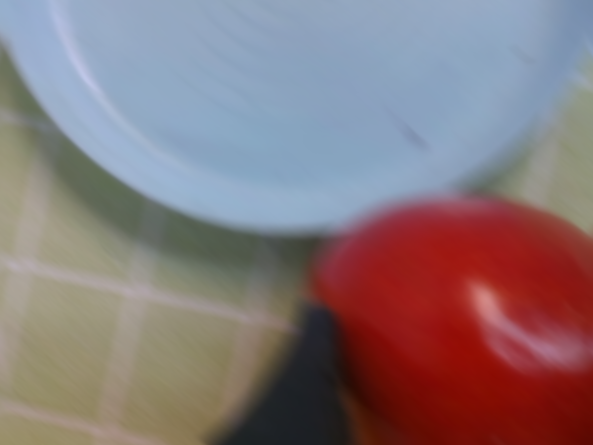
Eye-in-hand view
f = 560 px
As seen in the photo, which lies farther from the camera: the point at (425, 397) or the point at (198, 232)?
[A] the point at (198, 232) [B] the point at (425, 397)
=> [A]
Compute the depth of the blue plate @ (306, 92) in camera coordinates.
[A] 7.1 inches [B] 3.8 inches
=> [A]
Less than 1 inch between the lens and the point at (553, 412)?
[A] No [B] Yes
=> [A]
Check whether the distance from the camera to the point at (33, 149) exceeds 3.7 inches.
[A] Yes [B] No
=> [A]
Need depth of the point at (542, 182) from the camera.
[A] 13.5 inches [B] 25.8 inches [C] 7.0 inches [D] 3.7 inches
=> [C]
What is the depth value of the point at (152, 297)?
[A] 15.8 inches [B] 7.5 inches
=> [B]
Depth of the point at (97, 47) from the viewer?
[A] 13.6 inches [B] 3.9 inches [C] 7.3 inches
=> [C]
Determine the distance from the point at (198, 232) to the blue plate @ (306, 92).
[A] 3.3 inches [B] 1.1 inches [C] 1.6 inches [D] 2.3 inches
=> [D]
